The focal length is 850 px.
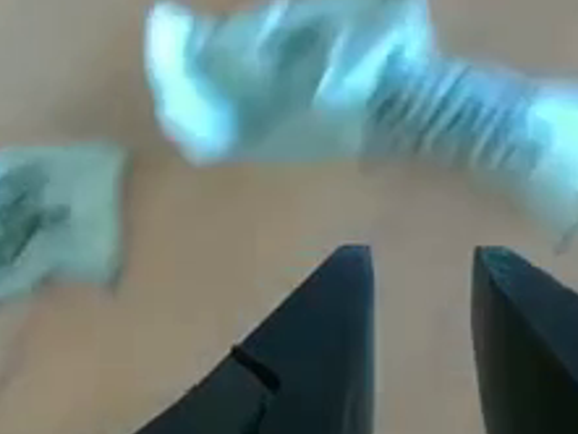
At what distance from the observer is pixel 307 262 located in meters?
0.171

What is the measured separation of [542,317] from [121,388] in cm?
11.1

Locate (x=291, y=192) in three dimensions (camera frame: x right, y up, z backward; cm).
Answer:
(0.1, 0.5, -17.4)

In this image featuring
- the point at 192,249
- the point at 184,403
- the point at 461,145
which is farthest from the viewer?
the point at 192,249

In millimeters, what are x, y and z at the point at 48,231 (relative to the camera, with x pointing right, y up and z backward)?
(-49, -3, -180)

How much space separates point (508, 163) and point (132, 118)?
0.263 feet

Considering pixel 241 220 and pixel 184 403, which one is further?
pixel 241 220

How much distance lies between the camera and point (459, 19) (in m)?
0.171

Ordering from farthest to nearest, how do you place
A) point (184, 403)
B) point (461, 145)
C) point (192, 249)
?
point (192, 249) → point (461, 145) → point (184, 403)

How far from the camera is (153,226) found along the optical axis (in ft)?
0.589

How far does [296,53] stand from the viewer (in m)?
0.174

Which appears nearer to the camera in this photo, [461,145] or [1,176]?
[461,145]

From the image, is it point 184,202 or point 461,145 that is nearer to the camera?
point 461,145

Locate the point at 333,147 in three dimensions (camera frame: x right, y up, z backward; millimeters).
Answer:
(9, 14, -171)

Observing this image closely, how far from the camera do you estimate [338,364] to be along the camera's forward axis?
7.5 cm

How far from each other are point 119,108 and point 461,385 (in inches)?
3.60

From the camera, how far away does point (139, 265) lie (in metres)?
0.179

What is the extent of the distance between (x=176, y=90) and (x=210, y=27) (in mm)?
20

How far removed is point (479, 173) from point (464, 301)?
25mm

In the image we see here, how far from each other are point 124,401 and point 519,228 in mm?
85

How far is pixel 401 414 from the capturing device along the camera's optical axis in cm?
16.3

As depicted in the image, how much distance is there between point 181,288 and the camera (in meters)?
0.177

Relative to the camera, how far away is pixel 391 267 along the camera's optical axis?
6.58 inches
